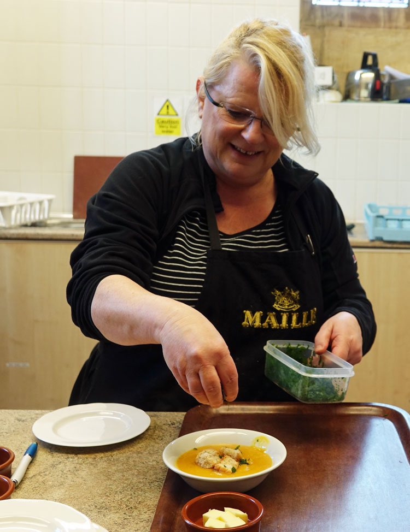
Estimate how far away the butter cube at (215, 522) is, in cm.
69.1
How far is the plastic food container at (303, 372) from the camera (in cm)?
108.9
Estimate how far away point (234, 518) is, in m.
0.695
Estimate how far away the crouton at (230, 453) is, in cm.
90.8
